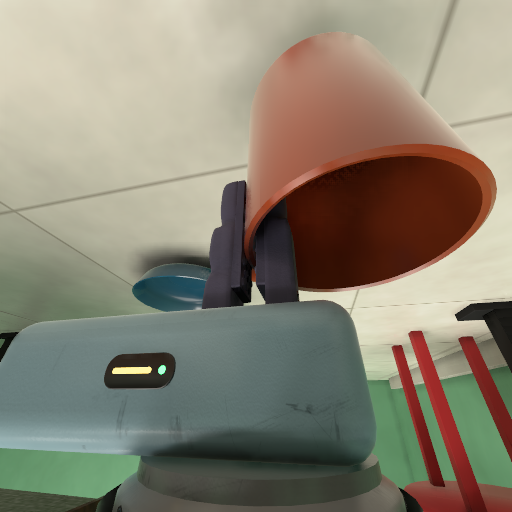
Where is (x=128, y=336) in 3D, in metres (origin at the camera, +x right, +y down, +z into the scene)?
(-0.034, 0.022, 0.063)

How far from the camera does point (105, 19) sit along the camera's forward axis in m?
0.162

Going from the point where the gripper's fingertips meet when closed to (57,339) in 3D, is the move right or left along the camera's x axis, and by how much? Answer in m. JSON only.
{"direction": "left", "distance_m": 0.059}

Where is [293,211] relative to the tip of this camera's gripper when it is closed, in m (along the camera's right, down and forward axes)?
(0.021, 0.005, 0.026)

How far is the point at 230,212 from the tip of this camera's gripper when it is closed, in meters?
0.024

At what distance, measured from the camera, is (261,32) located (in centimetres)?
16.7

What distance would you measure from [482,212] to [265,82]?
9.9 centimetres

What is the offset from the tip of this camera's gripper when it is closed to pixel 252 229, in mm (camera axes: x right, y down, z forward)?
(-2, 23, -39)

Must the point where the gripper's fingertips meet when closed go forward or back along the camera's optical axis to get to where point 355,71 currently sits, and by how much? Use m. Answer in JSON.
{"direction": "back", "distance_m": 0.039}

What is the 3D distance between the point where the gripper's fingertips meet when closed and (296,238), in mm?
35

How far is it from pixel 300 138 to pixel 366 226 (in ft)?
0.255

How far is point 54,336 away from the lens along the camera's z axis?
0.226 ft

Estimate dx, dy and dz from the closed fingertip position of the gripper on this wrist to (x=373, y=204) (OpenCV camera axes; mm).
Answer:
(63, 4, 13)

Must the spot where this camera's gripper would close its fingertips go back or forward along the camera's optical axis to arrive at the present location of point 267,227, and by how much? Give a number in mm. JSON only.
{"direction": "back", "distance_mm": 25}

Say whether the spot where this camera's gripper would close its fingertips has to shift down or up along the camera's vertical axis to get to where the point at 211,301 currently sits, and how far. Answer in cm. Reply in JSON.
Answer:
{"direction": "down", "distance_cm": 4.7}

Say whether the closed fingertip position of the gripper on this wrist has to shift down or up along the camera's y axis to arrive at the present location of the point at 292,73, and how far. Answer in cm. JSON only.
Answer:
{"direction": "up", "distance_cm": 3.8}

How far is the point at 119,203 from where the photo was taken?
1.021 ft

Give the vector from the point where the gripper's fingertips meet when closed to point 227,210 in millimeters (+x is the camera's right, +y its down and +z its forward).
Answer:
(-14, 12, -14)

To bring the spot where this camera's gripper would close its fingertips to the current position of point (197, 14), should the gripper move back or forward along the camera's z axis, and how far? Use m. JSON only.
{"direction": "forward", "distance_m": 0.045}

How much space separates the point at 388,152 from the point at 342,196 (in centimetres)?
9.4
